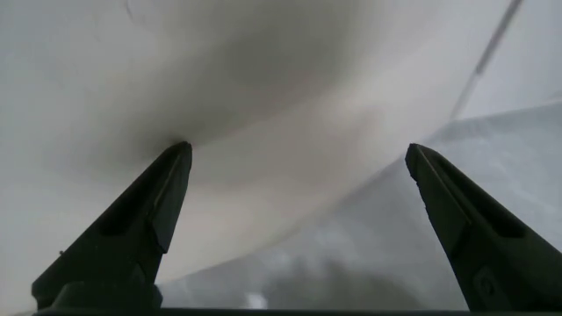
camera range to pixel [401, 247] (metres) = 0.604
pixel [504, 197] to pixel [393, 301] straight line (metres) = 0.297
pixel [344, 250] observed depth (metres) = 0.658
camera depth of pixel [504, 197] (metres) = 0.538
